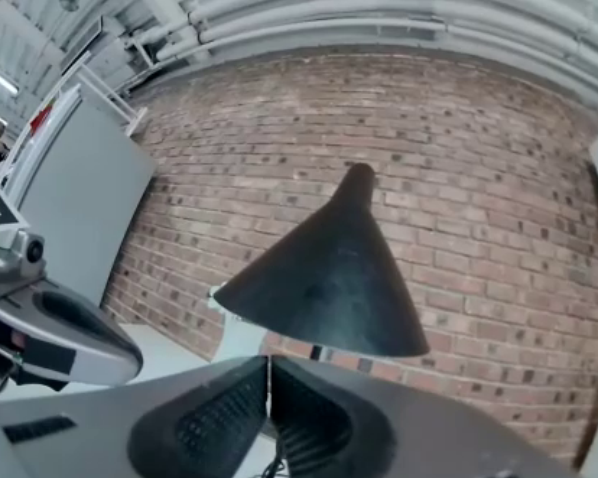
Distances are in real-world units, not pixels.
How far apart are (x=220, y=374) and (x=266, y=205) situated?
30.20 inches

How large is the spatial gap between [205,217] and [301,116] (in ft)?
2.094

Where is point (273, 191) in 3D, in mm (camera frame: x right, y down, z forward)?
(-96, -186, 835)

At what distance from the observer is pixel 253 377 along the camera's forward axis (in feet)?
0.299

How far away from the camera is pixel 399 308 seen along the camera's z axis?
4.37 inches

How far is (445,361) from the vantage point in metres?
0.526

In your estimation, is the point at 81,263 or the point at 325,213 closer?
the point at 325,213

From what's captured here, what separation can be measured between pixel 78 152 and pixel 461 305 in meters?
1.448

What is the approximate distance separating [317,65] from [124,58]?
188.5cm

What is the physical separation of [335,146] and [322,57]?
2.531 feet

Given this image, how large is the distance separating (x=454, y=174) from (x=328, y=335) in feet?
2.868

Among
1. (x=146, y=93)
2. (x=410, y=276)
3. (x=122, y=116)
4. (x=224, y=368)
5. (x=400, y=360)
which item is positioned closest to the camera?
(x=224, y=368)

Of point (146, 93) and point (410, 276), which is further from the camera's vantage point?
point (146, 93)

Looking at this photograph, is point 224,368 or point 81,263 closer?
point 224,368

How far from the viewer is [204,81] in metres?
1.335

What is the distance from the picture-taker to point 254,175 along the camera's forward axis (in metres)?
0.882

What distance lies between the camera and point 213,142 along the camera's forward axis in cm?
102.9

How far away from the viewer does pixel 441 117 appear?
79.6 cm

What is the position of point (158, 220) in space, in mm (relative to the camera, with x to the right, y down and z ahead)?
(-687, -96, 935)

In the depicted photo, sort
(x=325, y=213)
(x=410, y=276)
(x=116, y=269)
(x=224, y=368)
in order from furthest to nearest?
1. (x=116, y=269)
2. (x=410, y=276)
3. (x=325, y=213)
4. (x=224, y=368)

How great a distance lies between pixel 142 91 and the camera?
5.536 feet

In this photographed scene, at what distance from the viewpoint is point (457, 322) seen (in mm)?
556

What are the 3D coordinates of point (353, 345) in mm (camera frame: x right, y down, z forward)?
(23, 43, 84)
